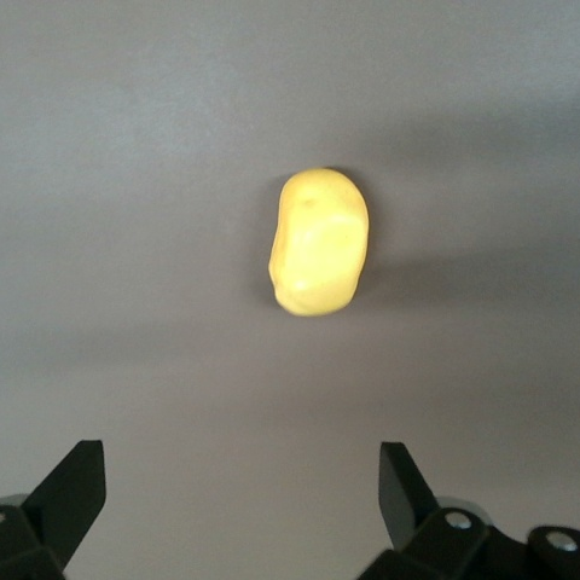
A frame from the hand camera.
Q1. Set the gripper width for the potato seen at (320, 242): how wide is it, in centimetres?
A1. Looks like 5.4 centimetres.

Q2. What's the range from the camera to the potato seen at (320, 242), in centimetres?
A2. It's roughly 26.3 centimetres from the lens.

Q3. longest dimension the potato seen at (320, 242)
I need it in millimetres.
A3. It's 88 millimetres long.

